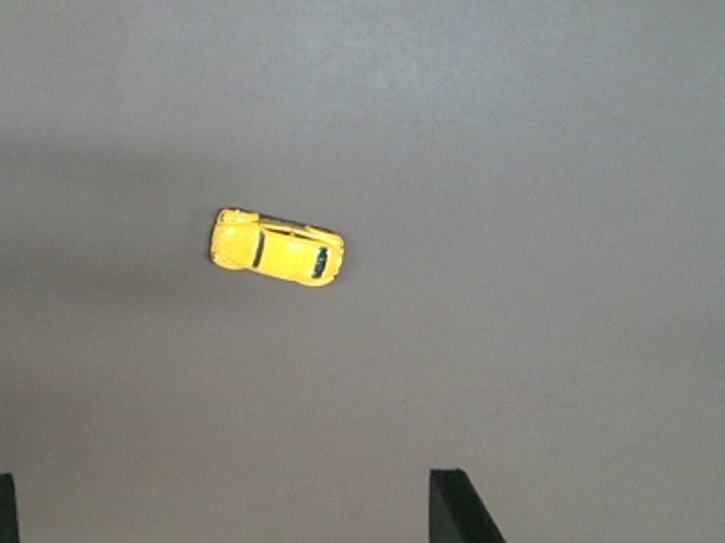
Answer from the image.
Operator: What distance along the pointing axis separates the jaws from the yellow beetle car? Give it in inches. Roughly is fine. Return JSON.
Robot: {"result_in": 16}
